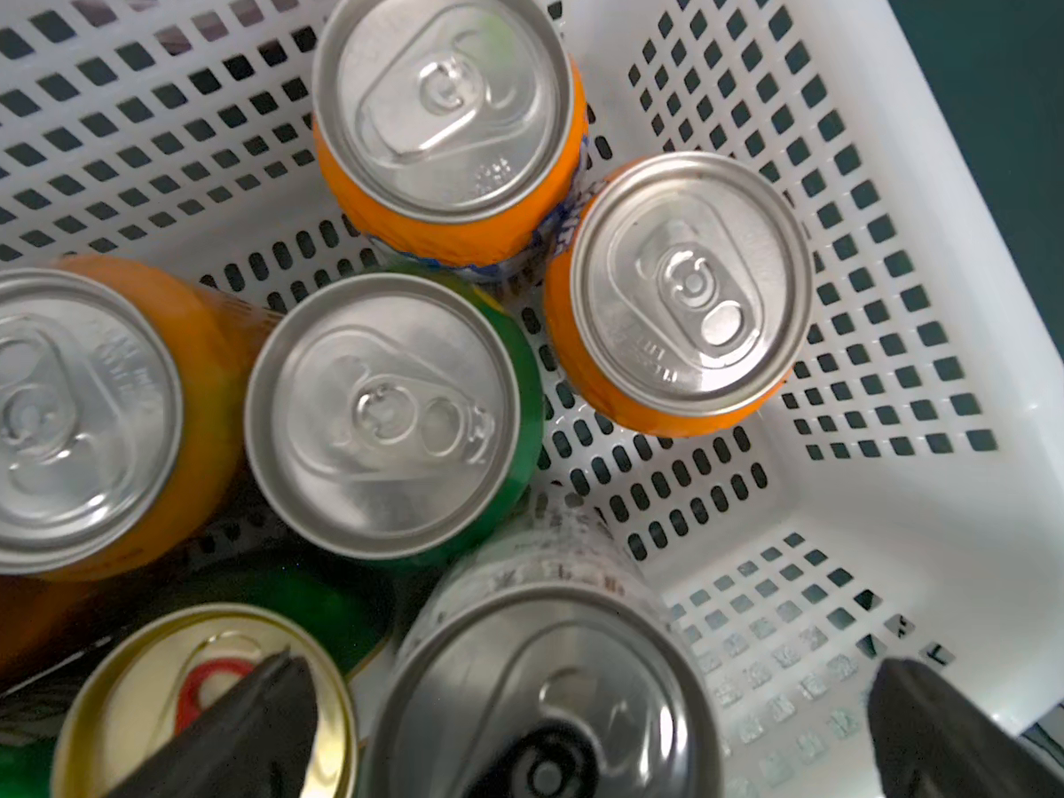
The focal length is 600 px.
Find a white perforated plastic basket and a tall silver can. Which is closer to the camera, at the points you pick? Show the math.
White perforated plastic basket: pixel (26, 90), depth ~ 15.5 cm
Tall silver can: pixel (546, 744), depth ~ 9.0 cm
Depths: 9.0 < 15.5
Closer: tall silver can
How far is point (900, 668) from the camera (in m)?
0.090
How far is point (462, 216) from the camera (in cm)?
12.6
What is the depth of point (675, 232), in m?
0.130
